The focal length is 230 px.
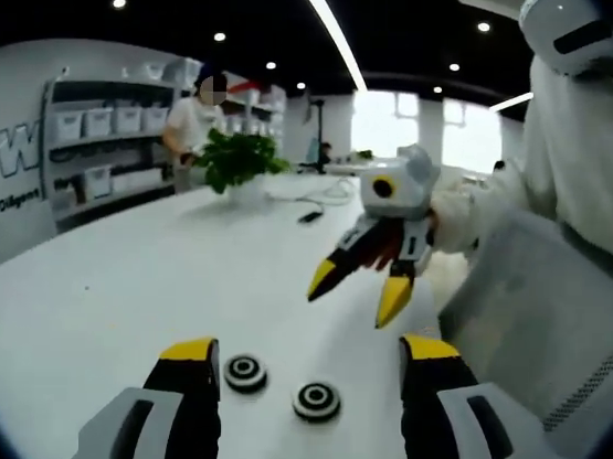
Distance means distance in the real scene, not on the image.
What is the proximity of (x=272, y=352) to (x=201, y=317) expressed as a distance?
11.7 cm

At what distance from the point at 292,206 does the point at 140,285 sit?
62.7 centimetres

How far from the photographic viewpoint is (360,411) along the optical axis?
0.540ft

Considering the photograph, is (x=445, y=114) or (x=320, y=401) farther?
(x=445, y=114)

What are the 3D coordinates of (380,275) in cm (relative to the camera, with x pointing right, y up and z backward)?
(13.5, -8.4, -41.0)

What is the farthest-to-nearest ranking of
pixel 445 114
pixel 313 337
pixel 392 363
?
1. pixel 445 114
2. pixel 313 337
3. pixel 392 363

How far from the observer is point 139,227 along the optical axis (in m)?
0.626

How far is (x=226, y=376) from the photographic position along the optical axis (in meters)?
0.181

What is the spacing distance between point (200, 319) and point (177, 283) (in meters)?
0.118

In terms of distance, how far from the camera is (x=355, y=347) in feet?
0.815

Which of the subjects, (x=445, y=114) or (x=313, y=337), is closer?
(x=313, y=337)

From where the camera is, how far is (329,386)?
0.582 feet

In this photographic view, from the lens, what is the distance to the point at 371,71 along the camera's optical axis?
380.5cm

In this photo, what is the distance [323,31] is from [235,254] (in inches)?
154.05

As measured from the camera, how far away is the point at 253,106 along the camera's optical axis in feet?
11.076

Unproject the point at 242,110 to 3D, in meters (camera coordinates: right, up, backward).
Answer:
(-1.046, 1.943, -3.393)

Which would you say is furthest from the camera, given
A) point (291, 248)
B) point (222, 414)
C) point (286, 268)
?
point (291, 248)

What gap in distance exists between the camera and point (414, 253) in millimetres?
216

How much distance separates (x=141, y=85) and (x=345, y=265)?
2556mm

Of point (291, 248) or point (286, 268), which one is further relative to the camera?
point (291, 248)

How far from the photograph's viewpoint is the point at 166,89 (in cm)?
185.6

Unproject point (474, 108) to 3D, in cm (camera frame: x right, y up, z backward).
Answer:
(388.5, 279.9, -385.8)

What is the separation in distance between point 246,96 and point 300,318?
3.757 metres
